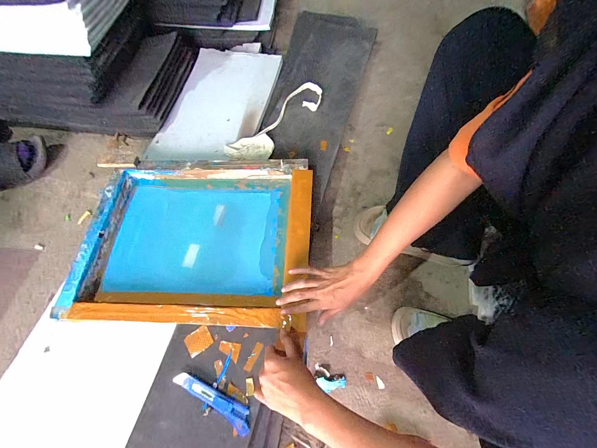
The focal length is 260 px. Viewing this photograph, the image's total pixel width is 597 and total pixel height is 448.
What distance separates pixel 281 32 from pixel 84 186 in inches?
33.72

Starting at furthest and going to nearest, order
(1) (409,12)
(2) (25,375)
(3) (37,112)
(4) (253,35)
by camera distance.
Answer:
(1) (409,12)
(4) (253,35)
(3) (37,112)
(2) (25,375)

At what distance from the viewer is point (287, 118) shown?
0.702 m

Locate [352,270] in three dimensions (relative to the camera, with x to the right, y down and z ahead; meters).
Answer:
(0.090, 0.078, 0.437)

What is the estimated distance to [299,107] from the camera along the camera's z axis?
0.726m

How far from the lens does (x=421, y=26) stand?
4.005ft

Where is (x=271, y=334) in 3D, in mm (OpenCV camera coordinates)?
(-49, 203, 478)

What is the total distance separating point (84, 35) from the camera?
532 millimetres

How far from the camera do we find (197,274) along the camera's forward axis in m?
0.533

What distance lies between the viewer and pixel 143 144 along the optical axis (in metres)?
0.762

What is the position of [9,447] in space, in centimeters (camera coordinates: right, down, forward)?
(-49.3, 38.1, 44.4)

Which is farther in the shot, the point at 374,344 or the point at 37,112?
the point at 37,112

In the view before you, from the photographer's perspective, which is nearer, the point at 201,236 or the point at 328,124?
the point at 201,236

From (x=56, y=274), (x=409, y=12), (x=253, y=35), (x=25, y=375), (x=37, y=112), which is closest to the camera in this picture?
(x=25, y=375)

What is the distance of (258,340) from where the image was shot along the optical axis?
47.7 centimetres

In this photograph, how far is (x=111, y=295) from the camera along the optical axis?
20.36 inches

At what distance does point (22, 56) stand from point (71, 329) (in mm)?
625

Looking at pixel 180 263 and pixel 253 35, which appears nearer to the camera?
pixel 180 263

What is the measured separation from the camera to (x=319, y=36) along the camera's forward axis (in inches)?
33.06

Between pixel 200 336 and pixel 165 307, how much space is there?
0.272 feet

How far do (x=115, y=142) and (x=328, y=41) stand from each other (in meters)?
0.734

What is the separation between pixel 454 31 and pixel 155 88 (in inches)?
28.29

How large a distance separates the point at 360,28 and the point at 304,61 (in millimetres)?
292
